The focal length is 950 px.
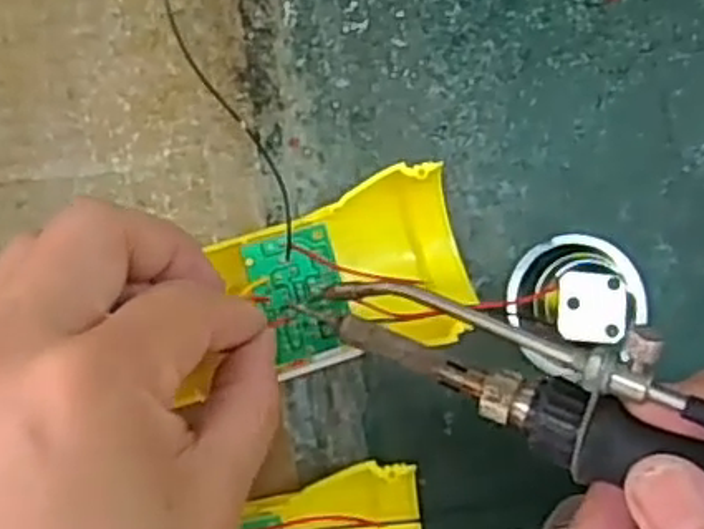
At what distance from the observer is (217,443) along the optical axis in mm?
222

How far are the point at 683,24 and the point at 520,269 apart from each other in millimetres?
98

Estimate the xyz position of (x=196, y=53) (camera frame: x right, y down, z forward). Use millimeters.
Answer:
(-49, -66, 291)

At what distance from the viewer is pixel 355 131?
0.987 ft

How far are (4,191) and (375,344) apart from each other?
12.6cm

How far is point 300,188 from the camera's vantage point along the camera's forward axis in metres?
0.298

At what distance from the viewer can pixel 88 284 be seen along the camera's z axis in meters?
0.215

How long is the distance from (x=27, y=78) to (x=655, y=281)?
0.207 m

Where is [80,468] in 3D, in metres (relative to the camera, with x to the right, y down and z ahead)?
(-0.052, 0.038, 0.188)

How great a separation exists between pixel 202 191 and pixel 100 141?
3.5 cm

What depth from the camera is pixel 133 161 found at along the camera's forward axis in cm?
29.0

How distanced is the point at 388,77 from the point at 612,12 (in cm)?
7.8

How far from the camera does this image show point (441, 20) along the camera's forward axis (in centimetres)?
30.2

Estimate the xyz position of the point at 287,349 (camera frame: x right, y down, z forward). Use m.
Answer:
(-0.018, 0.023, 0.272)

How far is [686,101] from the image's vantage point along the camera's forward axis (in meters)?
0.305

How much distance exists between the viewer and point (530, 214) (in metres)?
0.303

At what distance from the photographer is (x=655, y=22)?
305mm

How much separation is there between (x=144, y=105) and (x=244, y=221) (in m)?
0.047
